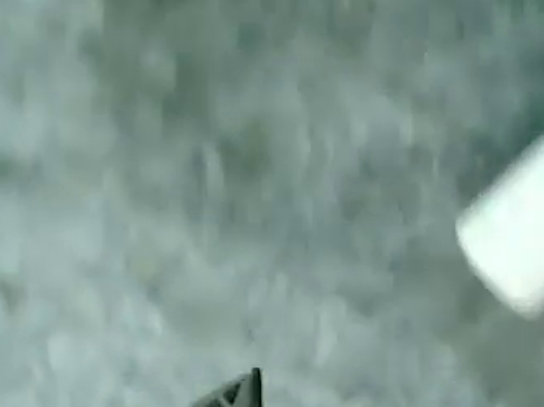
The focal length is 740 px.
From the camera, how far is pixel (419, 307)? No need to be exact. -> The depth is 15 centimetres.
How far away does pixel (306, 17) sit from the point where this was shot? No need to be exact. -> 12 centimetres, roughly.
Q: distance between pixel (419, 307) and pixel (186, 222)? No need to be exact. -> Around 5 centimetres, point to point.
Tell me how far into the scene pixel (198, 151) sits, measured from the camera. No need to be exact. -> Roughly 13 centimetres.
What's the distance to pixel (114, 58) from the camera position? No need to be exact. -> Around 12 centimetres.
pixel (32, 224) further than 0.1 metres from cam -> yes
